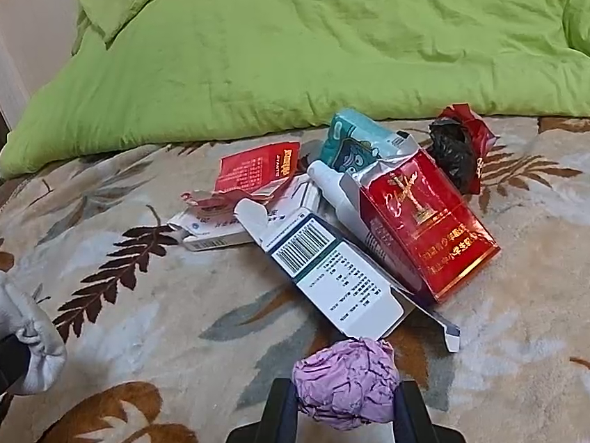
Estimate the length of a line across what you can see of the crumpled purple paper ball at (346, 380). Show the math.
True size ~ 2.6 cm
Edge pixels: (339, 341), (355, 428)
Size in the image = sqrt((355 - 339)**2 + (428 - 341)**2) = 88 px
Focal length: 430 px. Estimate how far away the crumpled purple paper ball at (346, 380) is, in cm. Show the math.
Depth = focal length * true size / size in the image = 430 * 2.6 / 88 = 12.7 cm
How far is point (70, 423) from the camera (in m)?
0.213
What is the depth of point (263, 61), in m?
0.449
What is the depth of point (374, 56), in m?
0.449
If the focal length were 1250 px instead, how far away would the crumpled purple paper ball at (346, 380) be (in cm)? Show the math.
Depth = focal length * true size / size in the image = 1250 * 2.6 / 88 = 36.9 cm
